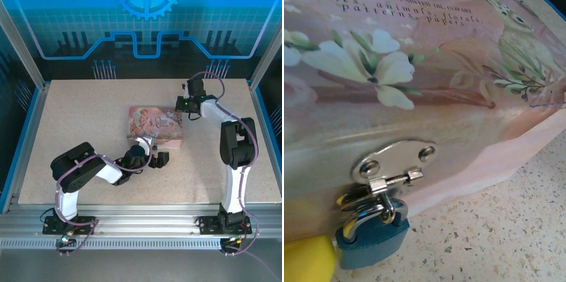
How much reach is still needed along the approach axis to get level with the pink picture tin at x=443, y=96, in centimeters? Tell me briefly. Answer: Approximately 0.5 centimeters.
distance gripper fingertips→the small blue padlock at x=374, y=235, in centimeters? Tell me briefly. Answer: Looks like 3.1 centimeters.
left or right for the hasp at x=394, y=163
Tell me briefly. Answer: Hmm, left.
